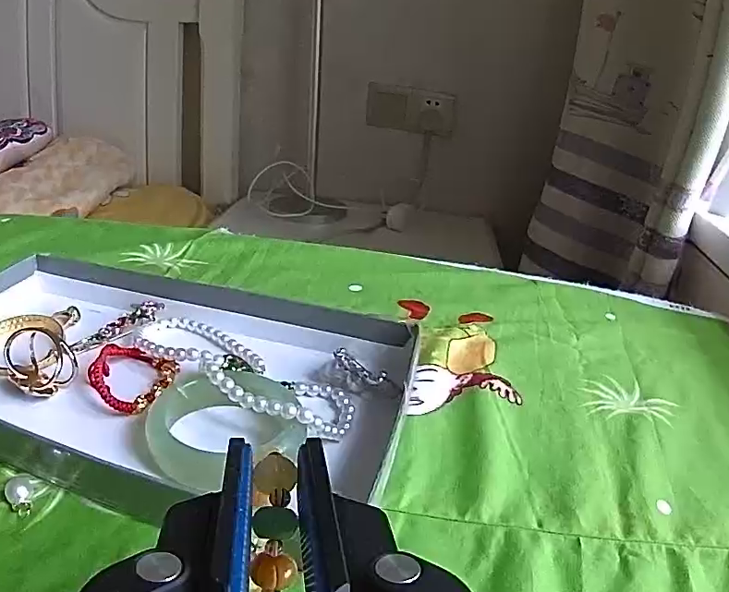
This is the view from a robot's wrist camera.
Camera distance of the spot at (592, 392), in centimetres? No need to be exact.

The spot at (592, 392) sits about 35 cm away.

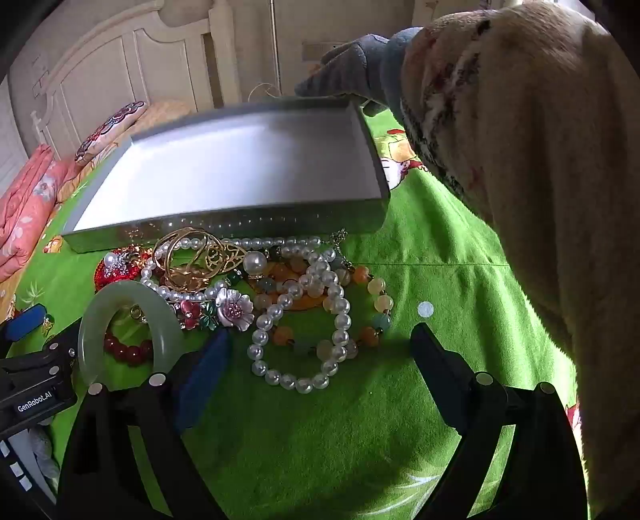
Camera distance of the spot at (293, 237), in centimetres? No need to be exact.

The spot at (293, 237) sits about 15 cm away.

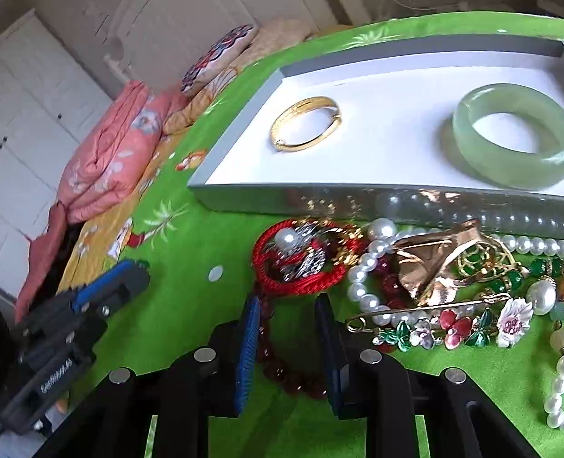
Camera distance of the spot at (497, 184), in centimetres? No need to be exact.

The spot at (497, 184) sits about 11 cm away.

